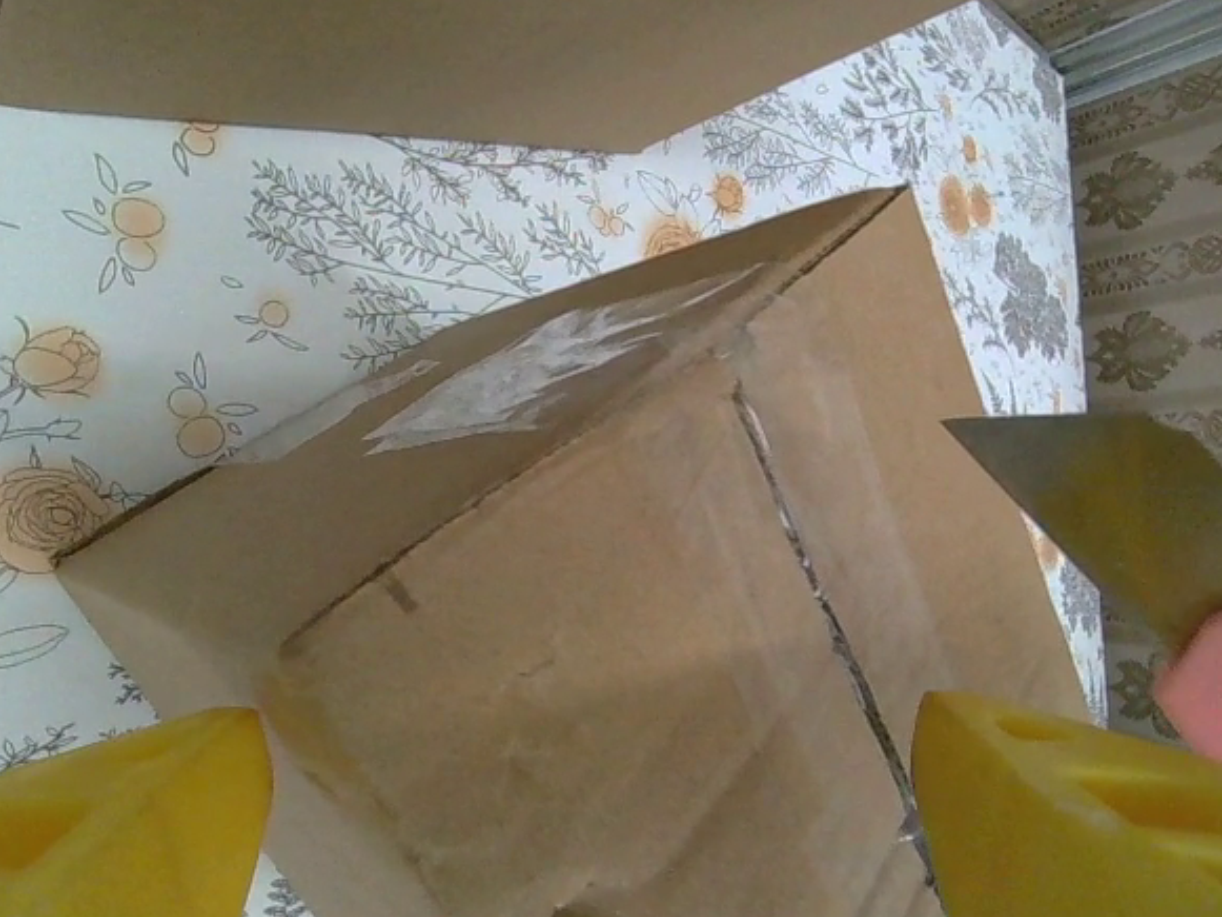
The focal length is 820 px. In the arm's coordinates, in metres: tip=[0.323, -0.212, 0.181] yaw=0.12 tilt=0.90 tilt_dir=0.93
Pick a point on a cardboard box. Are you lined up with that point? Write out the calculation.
Cardboard box: at (558, 41)
Spot straight below the gripper: (583, 740)
Offset right in the picture: about 0.064 m, after correcting for the viewing angle (in raw pixels, the point is left of the landing spot)
Offset up in the picture: about 0.158 m
Picture right, in the arm's axes = (cos(yaw), sin(yaw)) = (cos(0.12), sin(0.12)) = (0.993, 0.120)
Picture up, in the arm's axes = (-sin(yaw), cos(yaw)) = (-0.120, 0.993)
Move = offset right * picture right + offset up * picture up = 0.064 * (0.993, 0.120) + 0.158 * (-0.120, 0.993) = (0.045, 0.165) m
New position = tip + move = (0.323, -0.212) + (0.045, 0.165) = (0.368, -0.047) m
Distance to move = sqrt(0.045^2 + 0.165^2) = 0.171 m
Lined up (within 0.02 m)? 0.171 >= 0.02, so no
